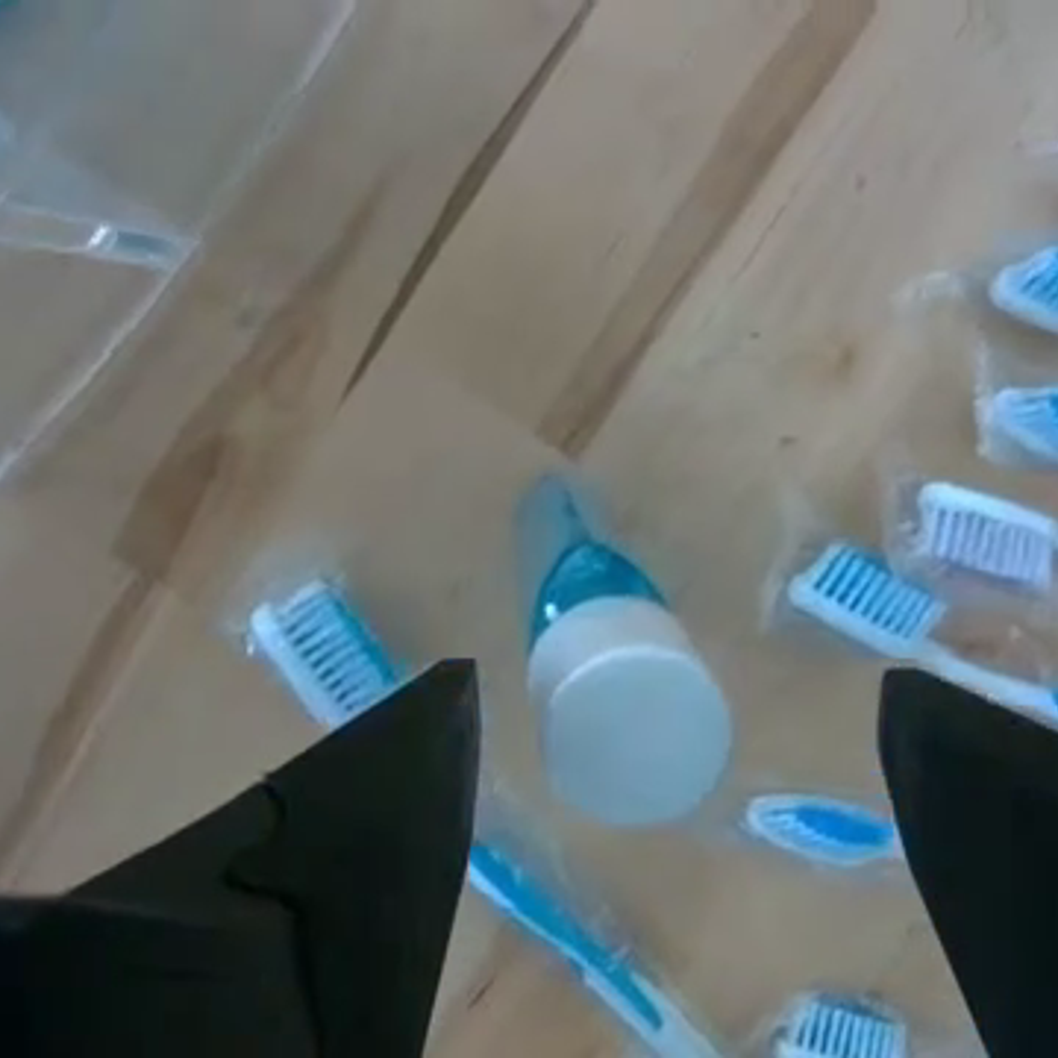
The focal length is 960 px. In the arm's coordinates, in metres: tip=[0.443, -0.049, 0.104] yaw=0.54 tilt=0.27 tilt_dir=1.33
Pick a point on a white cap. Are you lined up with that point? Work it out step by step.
White cap: at (618, 700)
Where the gripper would land: (684, 705)
Gap right in the image ≈ -0.008 m
Gap up in the image ≈ 0.002 m
Image right, in the arm's axes = (cos(yaw), sin(yaw)) = (cos(0.54), sin(0.54)) = (0.858, 0.514)
Image up, in the arm's axes = (-sin(yaw), cos(yaw)) = (-0.514, 0.858)
Move = gap right × image right + gap up × image up = -0.008 × (0.858, 0.514) + 0.002 × (-0.514, 0.858) = (-0.008, -0.002) m
New position = tip + move = (0.443, -0.049) + (-0.008, -0.002) = (0.435, -0.051) m
Distance to move = √((-0.008)² + (-0.002)²) = 0.008 m
Lined up (within 0.02 m)? 0.008 < 0.02, so yes
